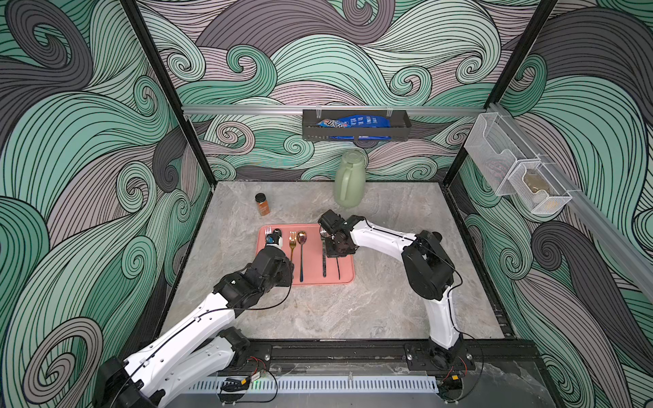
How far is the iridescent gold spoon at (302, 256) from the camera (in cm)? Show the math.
Edges: (302, 231), (302, 282)
Physical span: about 20.0 cm
Span in the image = 282 - 231 = 51 px
Focal length: about 250 px
Distance from the camera = focal length * physical span / span in the image = 250 * 20.0 / 51 = 98.0 cm
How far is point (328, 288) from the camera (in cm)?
89.1
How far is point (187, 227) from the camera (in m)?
1.055
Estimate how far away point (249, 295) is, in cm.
53.4
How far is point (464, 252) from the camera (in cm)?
98.9
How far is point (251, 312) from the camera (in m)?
0.833
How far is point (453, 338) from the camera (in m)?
0.622
